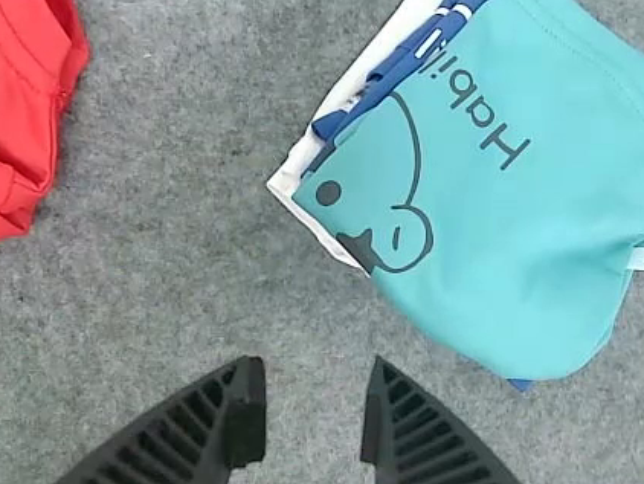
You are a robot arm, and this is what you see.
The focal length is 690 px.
<question>Is the teal shirt seen at (496,193) over 30 centimetres across? True or false?</question>
<answer>false</answer>
<question>Is it left or right that the teal shirt seen at (496,193) needs to move in order to be horizontally centred in the image?</question>
<answer>left</answer>
